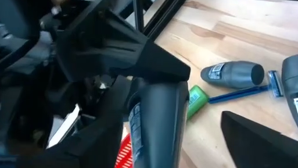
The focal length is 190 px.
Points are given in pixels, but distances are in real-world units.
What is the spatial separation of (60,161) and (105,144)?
0.093 feet

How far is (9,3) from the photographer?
0.08m

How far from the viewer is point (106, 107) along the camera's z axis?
0.17 m

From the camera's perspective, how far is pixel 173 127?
106 mm

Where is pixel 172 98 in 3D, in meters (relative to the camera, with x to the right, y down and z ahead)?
(0.014, 0.008, 0.111)

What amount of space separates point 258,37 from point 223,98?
0.13 meters

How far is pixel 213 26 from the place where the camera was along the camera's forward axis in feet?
1.38

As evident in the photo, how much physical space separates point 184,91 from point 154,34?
469 mm

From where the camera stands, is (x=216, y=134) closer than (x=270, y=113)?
No

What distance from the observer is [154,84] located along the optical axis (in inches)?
4.72

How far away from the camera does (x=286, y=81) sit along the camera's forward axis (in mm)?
228

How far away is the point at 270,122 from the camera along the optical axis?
252 mm

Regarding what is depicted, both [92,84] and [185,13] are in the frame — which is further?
[185,13]

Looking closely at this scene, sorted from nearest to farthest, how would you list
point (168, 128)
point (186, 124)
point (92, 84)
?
point (168, 128) < point (92, 84) < point (186, 124)

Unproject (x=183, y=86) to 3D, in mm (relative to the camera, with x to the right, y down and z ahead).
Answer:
(22, 2, 119)

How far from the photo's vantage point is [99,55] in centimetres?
11.3

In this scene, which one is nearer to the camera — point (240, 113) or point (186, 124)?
point (240, 113)

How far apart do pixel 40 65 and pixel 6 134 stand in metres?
0.05

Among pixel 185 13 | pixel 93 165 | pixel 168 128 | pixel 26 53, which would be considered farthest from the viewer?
pixel 185 13

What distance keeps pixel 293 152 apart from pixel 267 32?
32.2 centimetres

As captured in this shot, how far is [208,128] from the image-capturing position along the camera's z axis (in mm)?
314

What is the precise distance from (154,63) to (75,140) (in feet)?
0.22

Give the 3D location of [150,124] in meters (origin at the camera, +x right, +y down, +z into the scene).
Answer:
(0.001, 0.023, 0.107)
